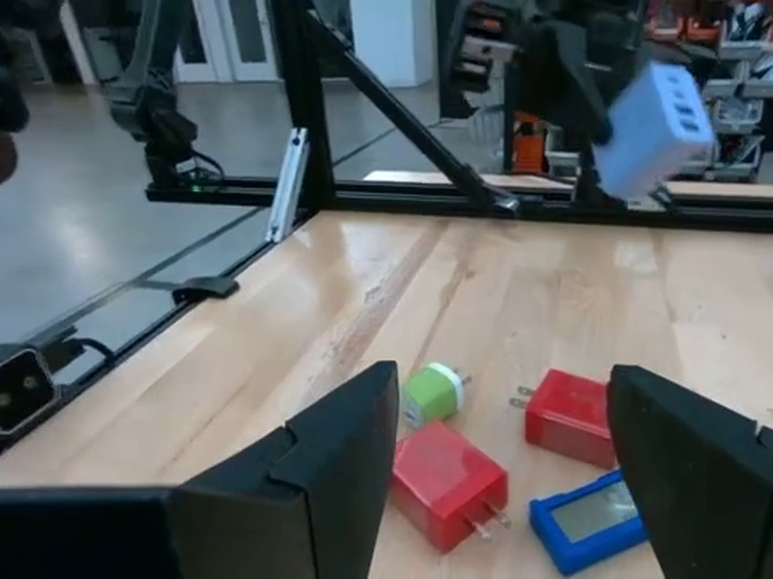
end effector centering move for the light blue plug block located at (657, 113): right 3.6 inches / up 1.9 inches
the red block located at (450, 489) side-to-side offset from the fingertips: left 0.4 inches
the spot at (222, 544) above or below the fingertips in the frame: below
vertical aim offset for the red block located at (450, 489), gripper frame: down 5.0 inches
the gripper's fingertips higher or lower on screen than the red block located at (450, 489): higher
